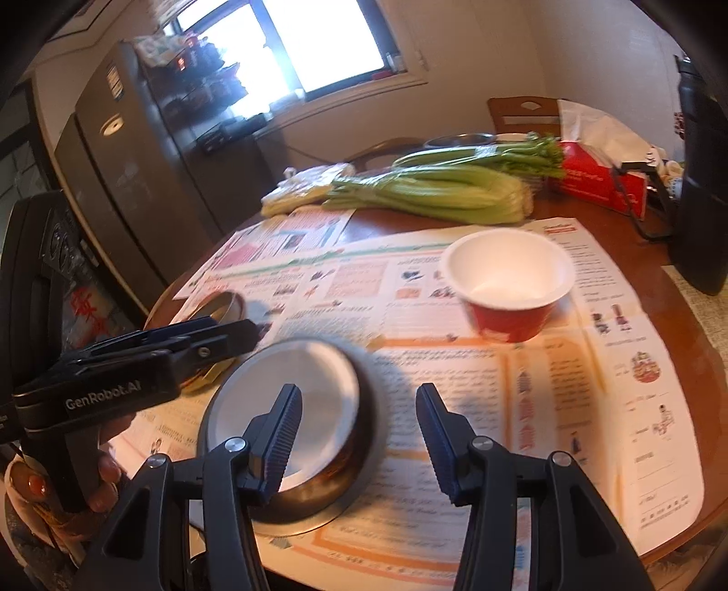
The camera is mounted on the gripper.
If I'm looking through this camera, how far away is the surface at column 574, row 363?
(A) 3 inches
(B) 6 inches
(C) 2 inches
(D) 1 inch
(B) 6 inches
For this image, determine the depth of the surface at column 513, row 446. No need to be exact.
6 inches
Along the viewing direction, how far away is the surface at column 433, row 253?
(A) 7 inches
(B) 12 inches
(B) 12 inches
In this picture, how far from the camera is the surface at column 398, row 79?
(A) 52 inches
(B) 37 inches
(B) 37 inches
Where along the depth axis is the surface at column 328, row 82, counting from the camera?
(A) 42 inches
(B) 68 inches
(A) 42 inches
